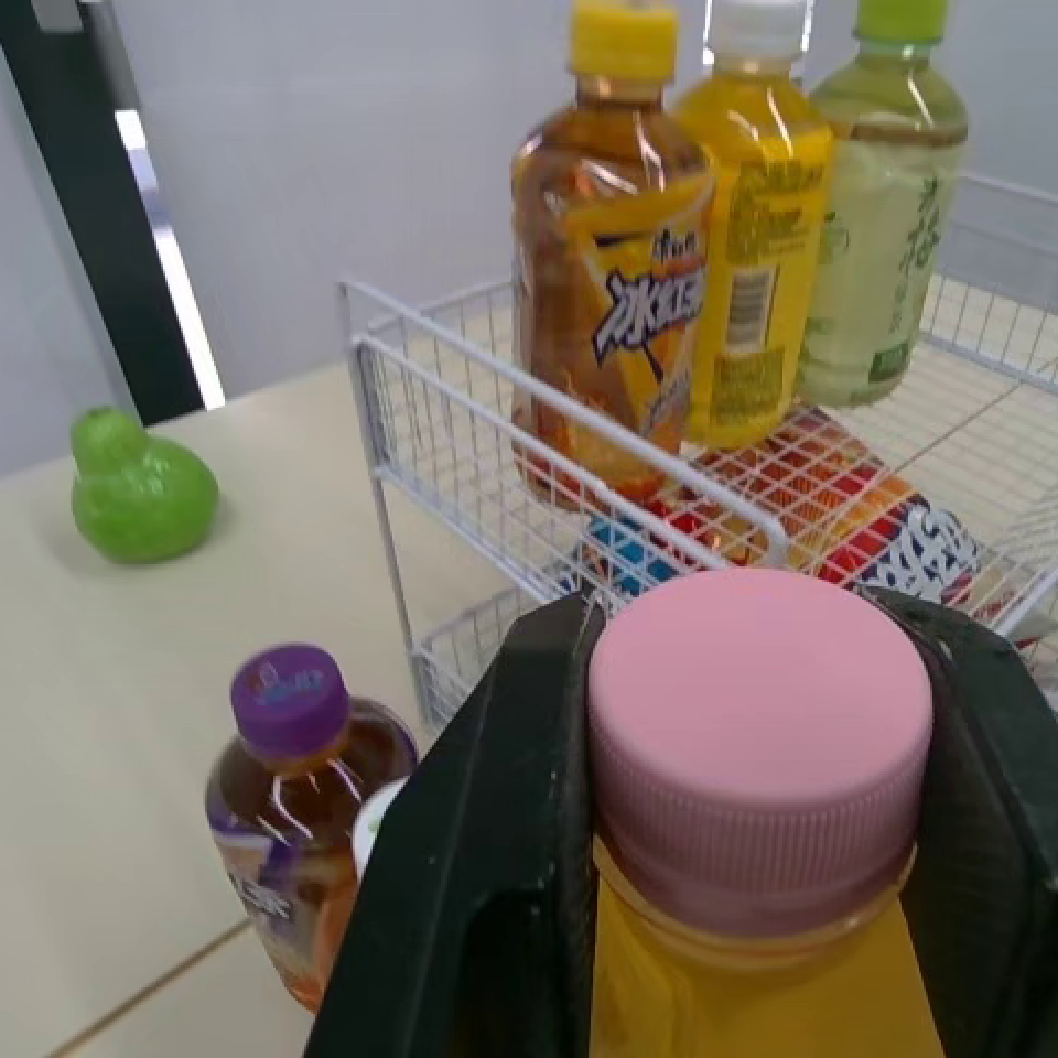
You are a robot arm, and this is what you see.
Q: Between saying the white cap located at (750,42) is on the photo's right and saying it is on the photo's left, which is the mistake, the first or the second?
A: The second
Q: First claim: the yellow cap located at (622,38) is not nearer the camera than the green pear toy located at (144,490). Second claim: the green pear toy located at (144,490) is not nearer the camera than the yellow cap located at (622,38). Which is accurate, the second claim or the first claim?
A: The second claim
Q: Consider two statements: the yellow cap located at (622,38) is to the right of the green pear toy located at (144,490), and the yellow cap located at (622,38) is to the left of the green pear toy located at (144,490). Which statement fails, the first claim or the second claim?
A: The second claim
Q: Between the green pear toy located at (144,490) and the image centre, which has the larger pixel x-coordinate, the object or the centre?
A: The centre
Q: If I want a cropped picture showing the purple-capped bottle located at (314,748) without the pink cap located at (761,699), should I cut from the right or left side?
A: Right
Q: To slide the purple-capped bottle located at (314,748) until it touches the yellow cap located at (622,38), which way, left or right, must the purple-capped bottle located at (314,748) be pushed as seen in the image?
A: Right
